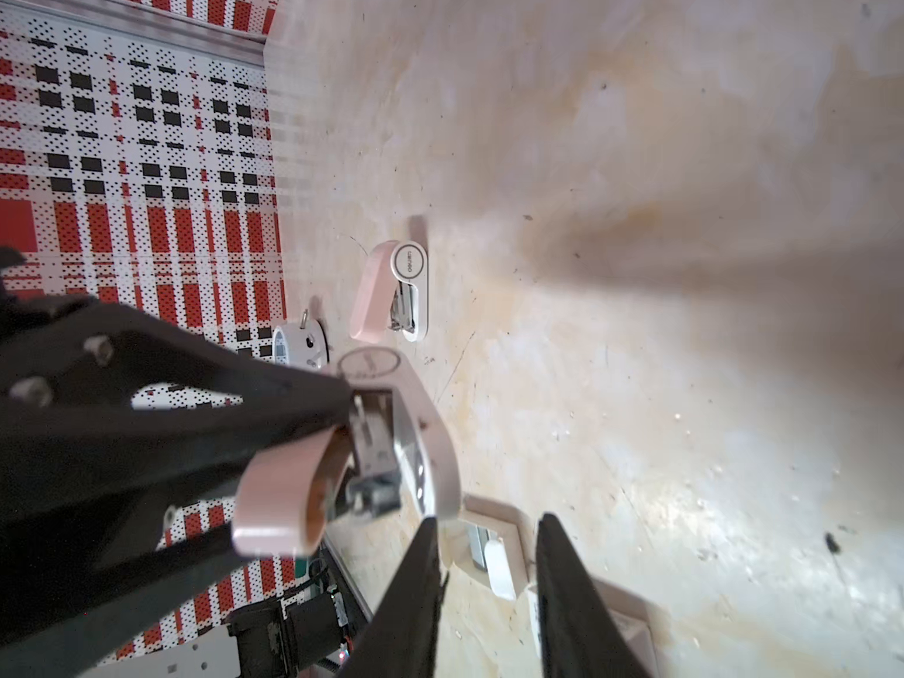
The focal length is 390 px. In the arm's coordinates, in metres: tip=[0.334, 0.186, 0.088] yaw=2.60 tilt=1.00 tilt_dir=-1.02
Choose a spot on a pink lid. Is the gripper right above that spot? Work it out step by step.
Pink lid: pixel (279, 498)
Going straight down, the gripper lands at: (657, 459)
Error right in the image ≈ -0.024 m
Error up in the image ≈ 0.012 m (measured parallel to the ground, though from here the point appears below the landing spot)
Image right, in the arm's axes = (cos(yaw), sin(yaw)) = (cos(2.60), sin(2.60)) = (-0.857, 0.516)
Image up, in the arm's axes = (-sin(yaw), cos(yaw)) = (-0.516, -0.857)
Move = error right × image right + error up × image up = -0.024 × (-0.857, 0.516) + 0.012 × (-0.516, -0.857) = (0.014, -0.023) m
Goal = tip + move = (0.334, 0.186) + (0.014, -0.023) = (0.348, 0.163) m
Length of the move = √(0.014² + (-0.023)²) = 0.027 m
Lined up (within 0.02 m)? 0.027 ≥ 0.02, so no
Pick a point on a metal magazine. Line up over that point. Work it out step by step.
Metal magazine: pixel (377, 450)
Going straight down, the gripper lands at: (657, 459)
Error right in the image ≈ -0.025 m
Error up in the image ≈ 0.018 m
Image right, in the arm's axes = (cos(yaw), sin(yaw)) = (cos(2.60), sin(2.60)) = (-0.857, 0.516)
Image up, in the arm's axes = (-sin(yaw), cos(yaw)) = (-0.516, -0.857)
Move = error right × image right + error up × image up = -0.025 × (-0.857, 0.516) + 0.018 × (-0.516, -0.857) = (0.012, -0.028) m
Goal = tip + move = (0.334, 0.186) + (0.012, -0.028) = (0.346, 0.158) m
Length of the move = √(0.012² + (-0.028)²) = 0.030 m
Lined up already (within 0.02 m)? 0.030 ≥ 0.02, so no
